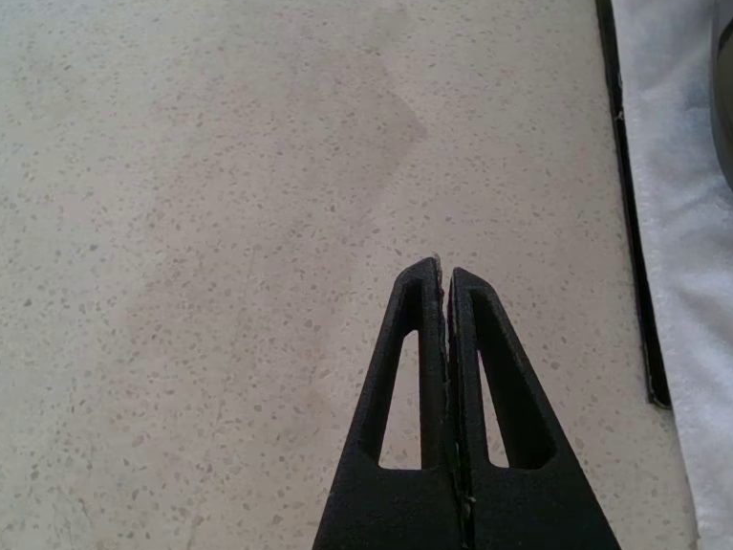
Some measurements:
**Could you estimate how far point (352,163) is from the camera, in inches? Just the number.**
15.3

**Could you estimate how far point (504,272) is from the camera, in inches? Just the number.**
13.6

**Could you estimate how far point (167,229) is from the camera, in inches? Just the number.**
14.0

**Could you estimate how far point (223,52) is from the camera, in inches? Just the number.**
17.5

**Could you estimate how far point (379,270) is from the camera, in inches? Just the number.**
13.6

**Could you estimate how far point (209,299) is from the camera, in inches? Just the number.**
13.1

